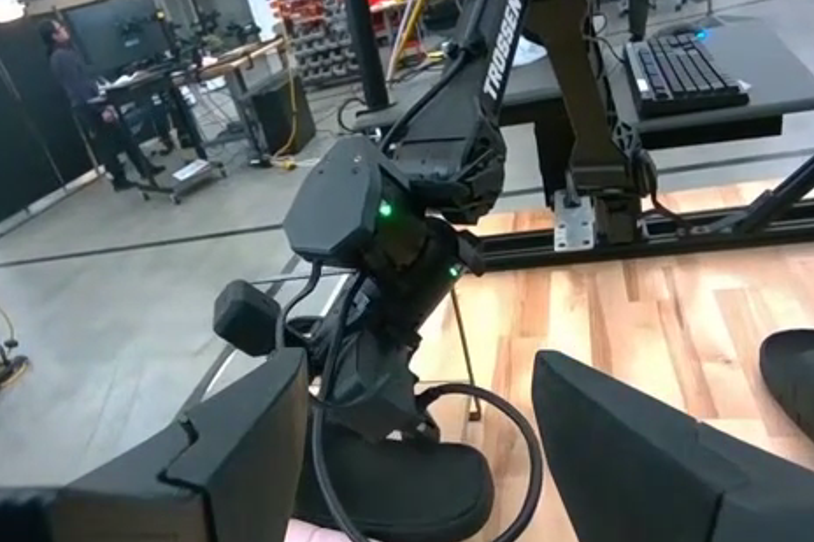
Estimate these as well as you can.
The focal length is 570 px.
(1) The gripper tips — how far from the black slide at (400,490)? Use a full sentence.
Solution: The black slide at (400,490) is located 344 millimeters from the end effector's fingertips.
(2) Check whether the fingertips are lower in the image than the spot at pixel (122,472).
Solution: No.
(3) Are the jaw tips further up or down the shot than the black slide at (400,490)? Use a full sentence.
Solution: The jaw tips are further up in the shot.
